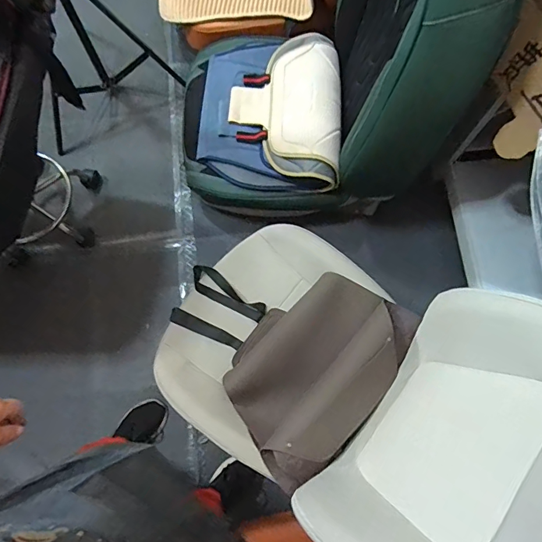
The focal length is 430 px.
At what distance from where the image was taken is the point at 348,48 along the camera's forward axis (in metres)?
1.152

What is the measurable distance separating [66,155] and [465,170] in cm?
121.7

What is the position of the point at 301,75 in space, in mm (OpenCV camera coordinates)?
(81, -515, 1157)

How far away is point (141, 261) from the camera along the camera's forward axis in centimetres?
129.7

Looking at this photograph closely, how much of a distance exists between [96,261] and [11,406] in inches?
31.53

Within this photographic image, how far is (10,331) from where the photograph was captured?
117.9 cm

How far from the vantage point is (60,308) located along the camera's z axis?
1.230 metres

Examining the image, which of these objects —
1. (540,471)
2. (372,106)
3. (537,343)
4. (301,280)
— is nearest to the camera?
(540,471)

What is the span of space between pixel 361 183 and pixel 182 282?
1.898 feet

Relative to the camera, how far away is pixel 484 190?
1264mm

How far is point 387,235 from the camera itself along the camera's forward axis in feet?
4.205

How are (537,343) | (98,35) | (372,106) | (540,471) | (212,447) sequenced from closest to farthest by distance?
(540,471), (537,343), (372,106), (212,447), (98,35)

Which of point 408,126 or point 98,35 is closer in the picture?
point 408,126

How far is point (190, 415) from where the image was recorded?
0.894 metres

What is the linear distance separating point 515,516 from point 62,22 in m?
1.447

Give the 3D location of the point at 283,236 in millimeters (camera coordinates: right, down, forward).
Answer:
(31, -83, 1039)

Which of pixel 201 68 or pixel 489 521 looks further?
pixel 201 68

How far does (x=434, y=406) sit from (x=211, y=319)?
19.31 inches

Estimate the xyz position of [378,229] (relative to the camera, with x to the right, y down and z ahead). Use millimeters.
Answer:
(319, -122, 1285)

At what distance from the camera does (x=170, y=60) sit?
1468mm

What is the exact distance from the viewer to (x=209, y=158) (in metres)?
1.168

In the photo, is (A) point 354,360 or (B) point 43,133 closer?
(A) point 354,360

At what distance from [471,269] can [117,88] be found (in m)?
1.197
